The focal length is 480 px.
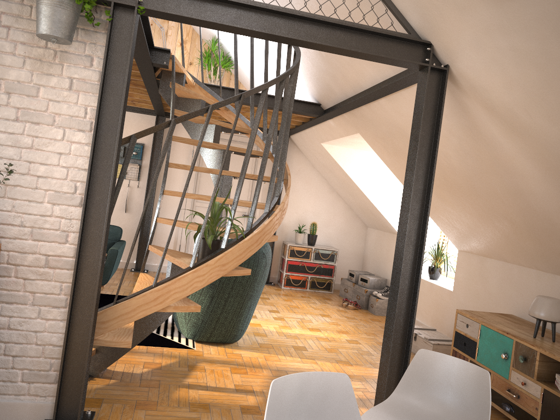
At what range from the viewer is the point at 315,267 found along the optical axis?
296 inches

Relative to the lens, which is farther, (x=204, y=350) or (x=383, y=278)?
(x=383, y=278)

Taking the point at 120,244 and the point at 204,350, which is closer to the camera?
the point at 204,350

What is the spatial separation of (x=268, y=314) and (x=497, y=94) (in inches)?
149

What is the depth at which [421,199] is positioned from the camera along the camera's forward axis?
309 centimetres

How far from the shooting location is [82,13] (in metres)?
2.71

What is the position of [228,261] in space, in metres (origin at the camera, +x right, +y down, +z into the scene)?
(-0.34, 0.47, 3.17)

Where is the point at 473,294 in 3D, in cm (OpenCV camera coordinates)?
(202, 109, 505)

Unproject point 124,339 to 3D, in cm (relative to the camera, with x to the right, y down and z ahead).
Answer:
(-94, 91, 294)

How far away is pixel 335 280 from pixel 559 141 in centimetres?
556

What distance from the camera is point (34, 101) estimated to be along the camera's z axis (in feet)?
8.75

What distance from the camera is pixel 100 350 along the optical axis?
3.35 metres

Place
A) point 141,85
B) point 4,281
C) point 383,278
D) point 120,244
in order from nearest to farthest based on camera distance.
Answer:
point 4,281 → point 141,85 → point 120,244 → point 383,278

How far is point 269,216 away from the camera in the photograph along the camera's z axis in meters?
7.65

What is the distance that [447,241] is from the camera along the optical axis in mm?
6722

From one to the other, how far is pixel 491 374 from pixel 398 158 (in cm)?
210

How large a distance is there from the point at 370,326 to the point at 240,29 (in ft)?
13.7

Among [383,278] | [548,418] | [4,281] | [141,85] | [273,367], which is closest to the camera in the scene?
[4,281]

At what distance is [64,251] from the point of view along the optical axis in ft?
8.90

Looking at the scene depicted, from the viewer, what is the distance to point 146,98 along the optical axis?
6089mm

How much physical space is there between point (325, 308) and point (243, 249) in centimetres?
356

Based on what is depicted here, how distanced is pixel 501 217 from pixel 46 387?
3517 millimetres

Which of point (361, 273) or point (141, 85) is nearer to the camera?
point (141, 85)
